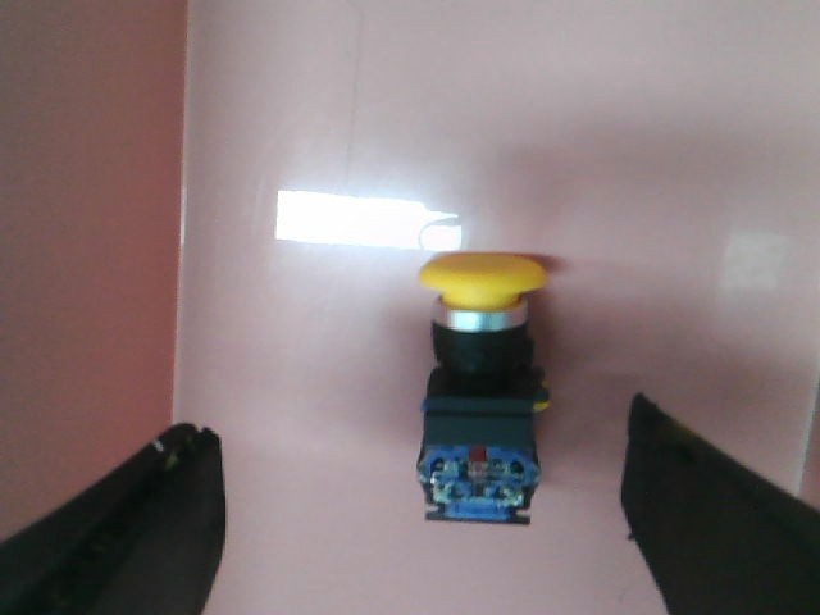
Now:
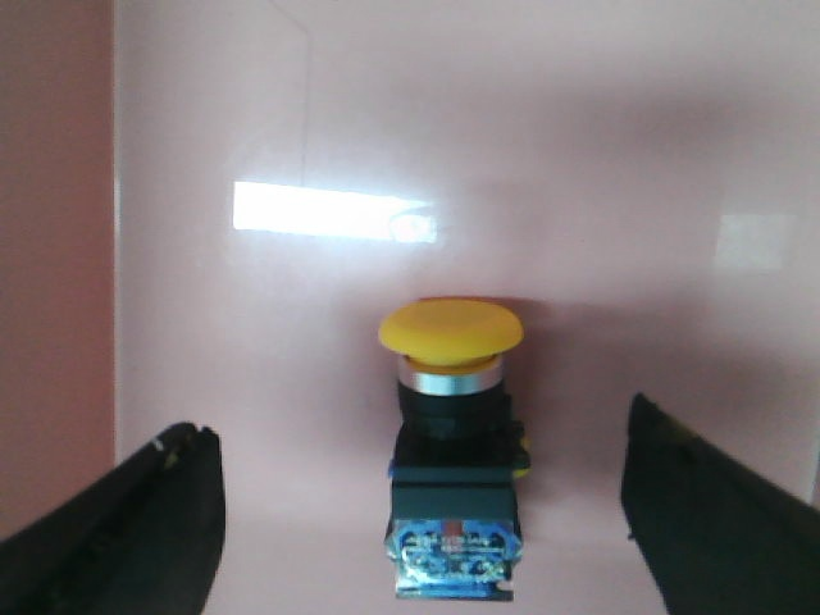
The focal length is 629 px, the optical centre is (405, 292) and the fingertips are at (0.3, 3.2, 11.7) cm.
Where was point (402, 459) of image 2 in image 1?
[434, 392]
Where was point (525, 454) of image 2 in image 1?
[545, 390]
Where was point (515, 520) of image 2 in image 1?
[534, 449]
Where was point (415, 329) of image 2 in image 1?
[449, 271]
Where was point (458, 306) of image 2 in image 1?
[486, 258]
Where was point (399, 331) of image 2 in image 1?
[434, 274]
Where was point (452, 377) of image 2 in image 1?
[481, 314]
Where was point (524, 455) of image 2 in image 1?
[544, 391]
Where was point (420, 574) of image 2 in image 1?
[448, 498]
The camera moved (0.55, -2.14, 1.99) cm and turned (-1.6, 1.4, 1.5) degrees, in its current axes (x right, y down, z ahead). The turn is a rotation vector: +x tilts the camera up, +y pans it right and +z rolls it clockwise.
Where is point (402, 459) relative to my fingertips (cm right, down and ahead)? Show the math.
Same point in image 1: (434, 392)
Lens distortion: small
With the camera's turn undone = (434, 392) rotated by (1.6, -1.4, -1.5) degrees = (421, 373)
Parallax in y = 373 − 459 = -86 px
Pixels from centre = 373 − 292 = 81 px
Depth = (focal length × move down − pixels from centre × move ahead) ÷ parallax = (629 × (-2.14) − 81 × 1.99) ÷ (-86) = (-1346.06 − 161.19) ÷ (-86) = -1507.25 ÷ (-86) = 17.5 cm
Right of the camera = (x − centre x) × depth ÷ focal length = (402 − 405) × 17.5 ÷ 629 = -0.1 cm
Down from the camera = (y − centre y) × depth ÷ focal length = (459 − 292) × 17.5 ÷ 629 = 4.6 cm
Offset = (right, down, depth) − fingertips = (-0.1, 4.6, 17.5) − (0.3, 3.2, 11.7) = (-0.4, 1.4, 5.8) cm
If I closed now, would that point be between the fingertips? no
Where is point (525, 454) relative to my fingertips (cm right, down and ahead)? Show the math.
Same point in image 1: (545, 390)
Lens distortion: small
With the camera's turn undone = (545, 390) rotated by (1.6, -1.4, -1.5) degrees = (531, 368)
Parallax in y = 368 − 454 = -86 px
Pixels from centre = 368 − 292 = 76 px
Depth = (focal length × move down − pixels from centre × move ahead) ÷ parallax = (629 × (-2.14) − 76 × 1.99) ÷ (-86) = (-1346.06 − 151.24) ÷ (-86) = -1497.3 ÷ (-86) = 17.4 cm
Right of the camera = (x − centre x) × depth ÷ focal length = (525 − 405) × 17.4 ÷ 629 = 3.3 cm
Down from the camera = (y − centre y) × depth ÷ focal length = (454 − 292) × 17.4 ÷ 629 = 4.5 cm
Offset = (right, down, depth) − fingertips = (3.3, 4.5, 17.4) − (0.3, 3.2, 11.7) = (3.0, 1.3, 5.7) cm
If I closed now, would that point be between the fingertips? no
